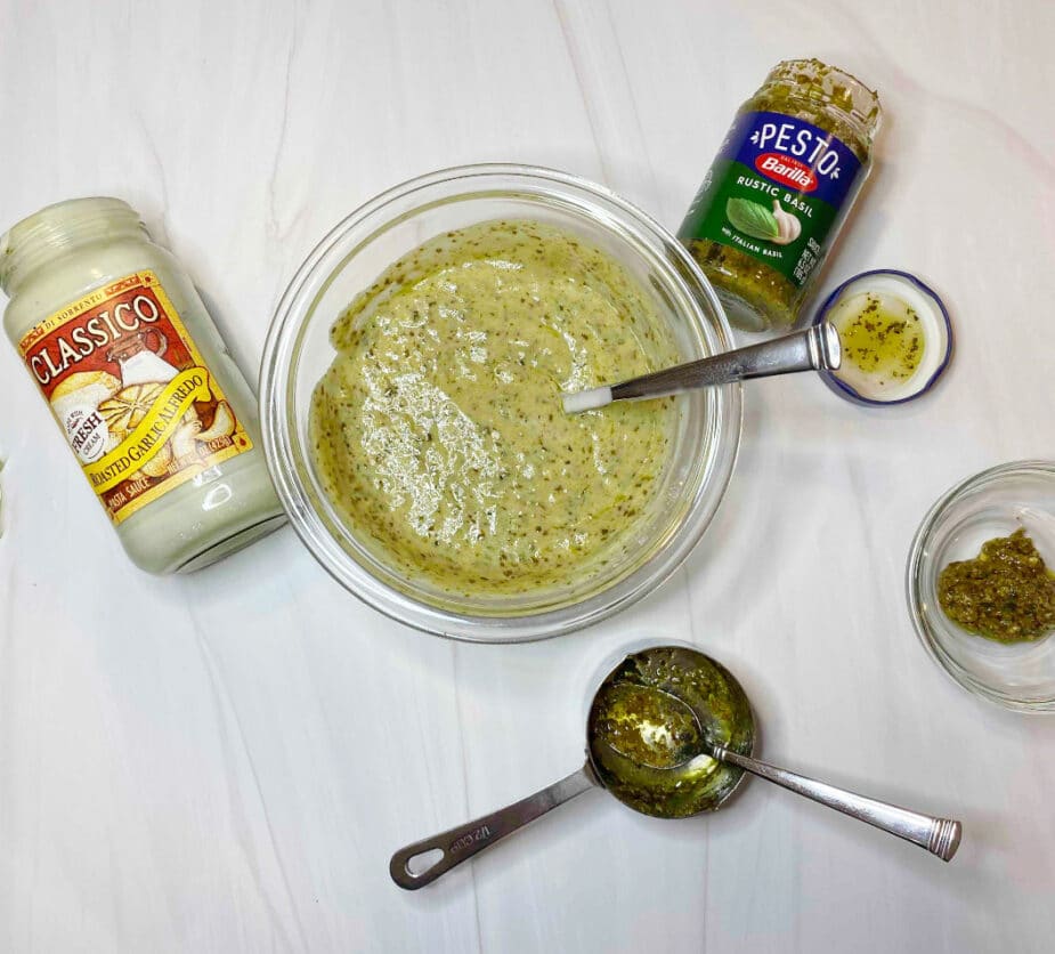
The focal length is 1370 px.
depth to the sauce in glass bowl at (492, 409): 55 centimeters
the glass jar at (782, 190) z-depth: 53 centimeters
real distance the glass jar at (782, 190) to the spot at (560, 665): 21 centimeters
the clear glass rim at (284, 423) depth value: 54 centimeters
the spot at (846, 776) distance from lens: 58 centimeters
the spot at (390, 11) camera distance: 59 centimeters
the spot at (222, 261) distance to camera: 58 centimeters
